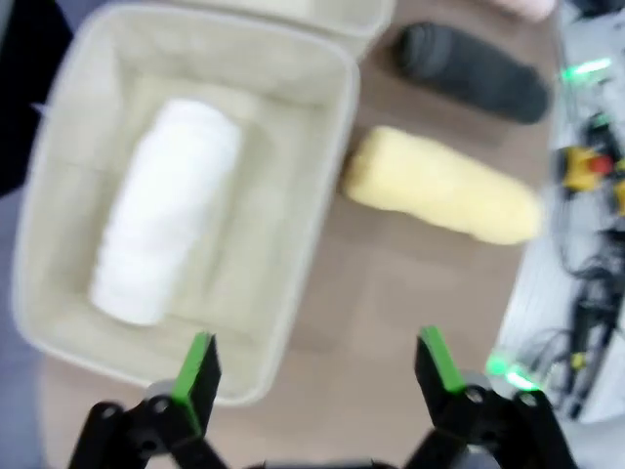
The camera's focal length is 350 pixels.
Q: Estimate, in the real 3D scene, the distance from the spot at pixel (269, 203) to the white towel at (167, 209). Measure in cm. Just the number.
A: 11.6
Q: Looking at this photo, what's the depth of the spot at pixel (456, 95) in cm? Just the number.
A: 36.1
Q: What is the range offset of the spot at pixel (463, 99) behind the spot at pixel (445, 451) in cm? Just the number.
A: 29.6
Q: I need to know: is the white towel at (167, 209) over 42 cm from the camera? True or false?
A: false
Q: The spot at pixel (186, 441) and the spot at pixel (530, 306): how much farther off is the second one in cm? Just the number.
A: 54.8
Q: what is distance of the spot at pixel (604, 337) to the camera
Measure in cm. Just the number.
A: 67.6
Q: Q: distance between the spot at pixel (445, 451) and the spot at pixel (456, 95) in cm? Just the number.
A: 38.7
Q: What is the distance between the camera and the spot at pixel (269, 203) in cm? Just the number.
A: 36.9
